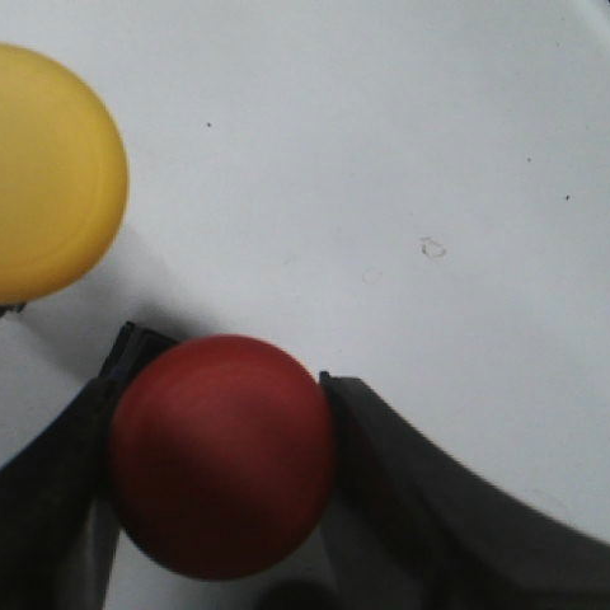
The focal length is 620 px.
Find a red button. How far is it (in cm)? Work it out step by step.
Pixel: (224, 454)
Edges: (221, 336), (221, 578)
Size in pixels = 578 - 336 = 242 px
Real size ≈ 3.8 cm
Distance = focal length × real size / size in pixels = 620 × 3.8 / 242 = 9.7 cm
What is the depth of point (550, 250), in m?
0.212
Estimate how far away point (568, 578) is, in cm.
6.0
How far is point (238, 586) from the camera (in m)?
0.177
